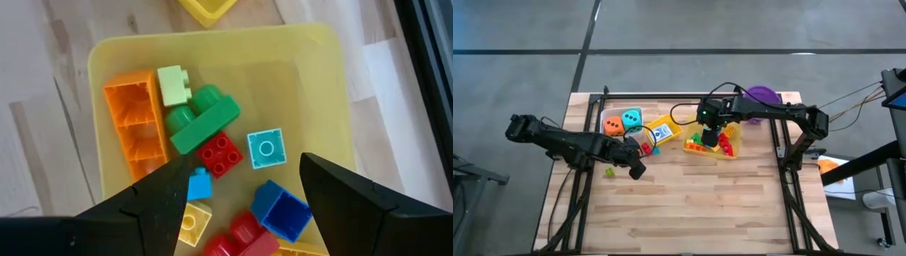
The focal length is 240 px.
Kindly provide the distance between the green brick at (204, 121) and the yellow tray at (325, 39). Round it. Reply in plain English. Best guess: 12 cm.
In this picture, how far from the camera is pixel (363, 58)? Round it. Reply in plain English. It's about 26 cm away.
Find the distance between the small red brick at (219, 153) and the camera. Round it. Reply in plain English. Maybe 21 cm.
